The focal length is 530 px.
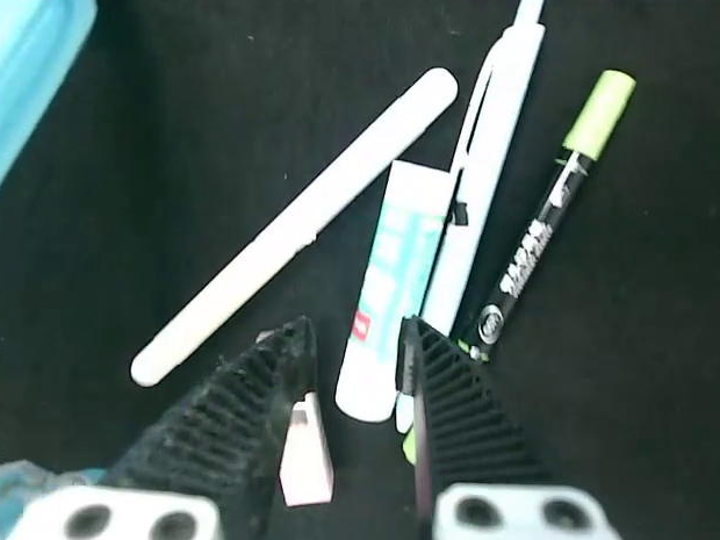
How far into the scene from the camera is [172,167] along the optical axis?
17.2 centimetres

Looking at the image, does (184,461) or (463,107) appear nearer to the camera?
(184,461)

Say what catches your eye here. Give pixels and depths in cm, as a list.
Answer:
- white pen (487, 167): 16.7 cm
- white-and-teal tube (388, 259): 16.9 cm
- white stick (299, 225): 17.1 cm
- green cap (599, 115): 16.2 cm

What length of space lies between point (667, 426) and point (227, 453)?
0.172 meters

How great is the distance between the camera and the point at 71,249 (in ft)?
0.588

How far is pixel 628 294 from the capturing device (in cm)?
18.1

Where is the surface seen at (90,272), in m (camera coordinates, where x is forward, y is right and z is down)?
(0.181, -0.093, 0.001)

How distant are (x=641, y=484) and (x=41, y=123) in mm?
248

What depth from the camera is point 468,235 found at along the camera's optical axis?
17.2 cm

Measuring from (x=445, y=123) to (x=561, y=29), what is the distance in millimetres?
43

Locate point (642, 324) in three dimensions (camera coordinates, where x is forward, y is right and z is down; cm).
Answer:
(18.4, 9.8, 1.9)

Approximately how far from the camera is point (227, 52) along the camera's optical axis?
0.163m

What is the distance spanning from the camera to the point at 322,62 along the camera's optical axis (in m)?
0.163

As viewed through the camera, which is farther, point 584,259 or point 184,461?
point 584,259

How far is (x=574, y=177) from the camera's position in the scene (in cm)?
16.6

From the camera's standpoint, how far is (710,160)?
0.169 metres

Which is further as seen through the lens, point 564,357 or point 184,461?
point 564,357

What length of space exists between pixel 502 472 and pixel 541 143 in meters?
0.115
